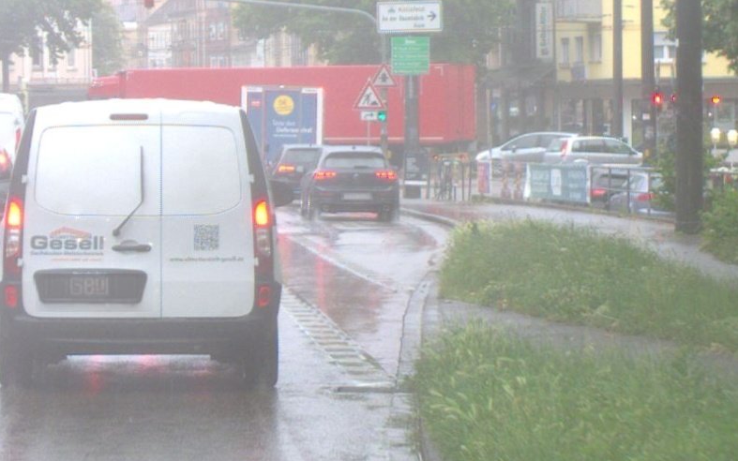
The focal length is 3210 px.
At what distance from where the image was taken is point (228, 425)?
754 inches

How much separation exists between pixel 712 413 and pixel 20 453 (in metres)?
9.68

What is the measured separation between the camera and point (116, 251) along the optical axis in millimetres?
19177

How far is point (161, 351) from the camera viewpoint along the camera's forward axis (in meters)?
19.3

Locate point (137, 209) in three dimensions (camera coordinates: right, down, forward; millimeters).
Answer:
(-1377, -125, 19113)

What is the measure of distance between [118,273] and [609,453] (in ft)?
24.5

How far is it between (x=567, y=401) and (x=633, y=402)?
399 mm

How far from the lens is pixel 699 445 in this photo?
11.9 meters

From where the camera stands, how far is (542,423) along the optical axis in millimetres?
14231

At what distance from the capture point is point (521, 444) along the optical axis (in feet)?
46.0

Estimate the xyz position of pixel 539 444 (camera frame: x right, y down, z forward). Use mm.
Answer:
(703, 877, 13333)

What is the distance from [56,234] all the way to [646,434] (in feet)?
23.7

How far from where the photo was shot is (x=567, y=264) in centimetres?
2893

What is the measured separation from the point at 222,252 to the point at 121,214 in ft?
2.13

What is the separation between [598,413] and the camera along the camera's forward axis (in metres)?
13.5

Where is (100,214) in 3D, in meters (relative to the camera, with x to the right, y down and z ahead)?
(-1.60, -0.10, 19.13)

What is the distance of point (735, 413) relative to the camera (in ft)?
42.3
